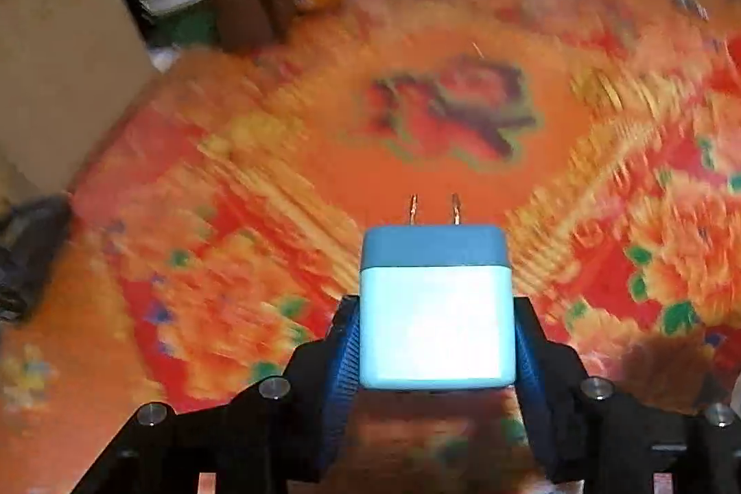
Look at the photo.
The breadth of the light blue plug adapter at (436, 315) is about 3.9 cm.
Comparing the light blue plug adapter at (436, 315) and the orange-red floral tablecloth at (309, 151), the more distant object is the orange-red floral tablecloth.
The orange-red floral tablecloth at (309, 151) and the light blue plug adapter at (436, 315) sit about 20.0 cm from each other.
